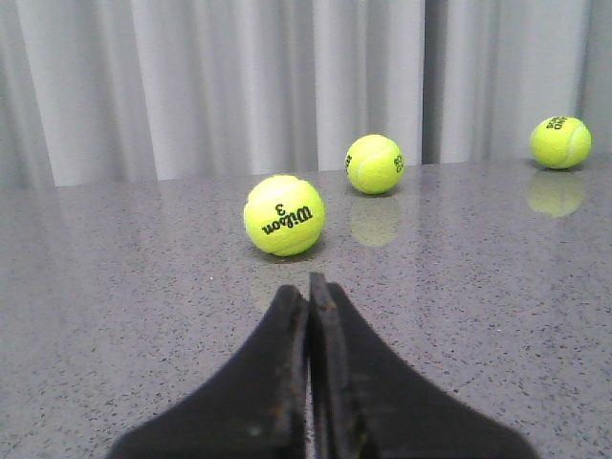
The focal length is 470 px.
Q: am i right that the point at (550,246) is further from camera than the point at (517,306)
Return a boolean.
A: True
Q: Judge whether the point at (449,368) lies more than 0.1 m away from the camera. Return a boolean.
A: True
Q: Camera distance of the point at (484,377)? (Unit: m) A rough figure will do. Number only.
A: 0.24
